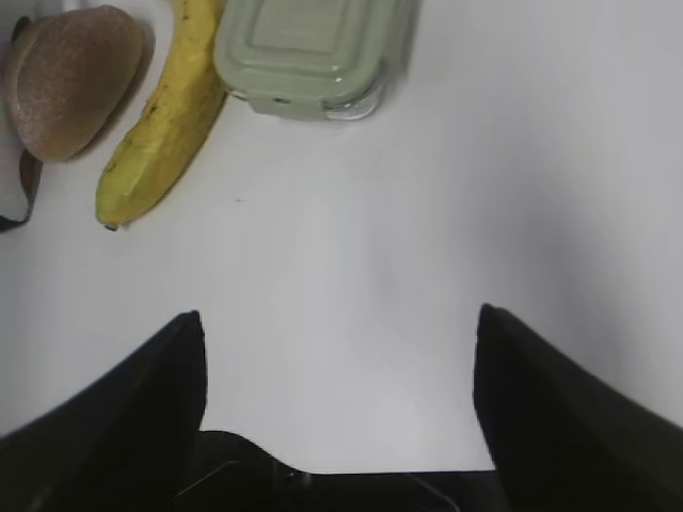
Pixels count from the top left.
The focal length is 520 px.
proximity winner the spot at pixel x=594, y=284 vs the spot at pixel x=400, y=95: the spot at pixel x=594, y=284
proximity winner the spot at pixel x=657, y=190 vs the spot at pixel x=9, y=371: the spot at pixel x=657, y=190
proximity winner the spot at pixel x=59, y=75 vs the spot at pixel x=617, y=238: the spot at pixel x=617, y=238
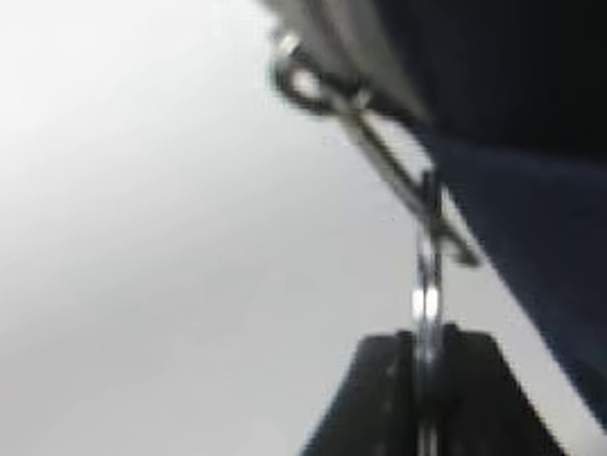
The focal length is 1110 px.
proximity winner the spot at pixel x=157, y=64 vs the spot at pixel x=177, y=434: the spot at pixel x=177, y=434
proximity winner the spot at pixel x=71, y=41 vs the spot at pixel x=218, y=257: the spot at pixel x=218, y=257
